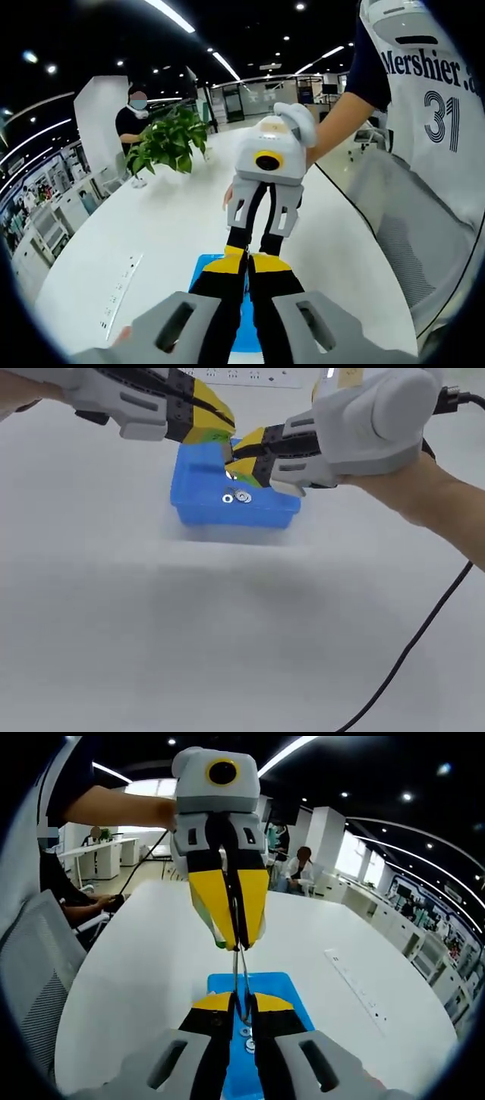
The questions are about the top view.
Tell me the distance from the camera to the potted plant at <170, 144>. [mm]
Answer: 545mm
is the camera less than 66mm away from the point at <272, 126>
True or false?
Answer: false
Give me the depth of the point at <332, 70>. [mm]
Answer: 4359mm
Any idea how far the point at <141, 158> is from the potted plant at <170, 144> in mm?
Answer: 134mm
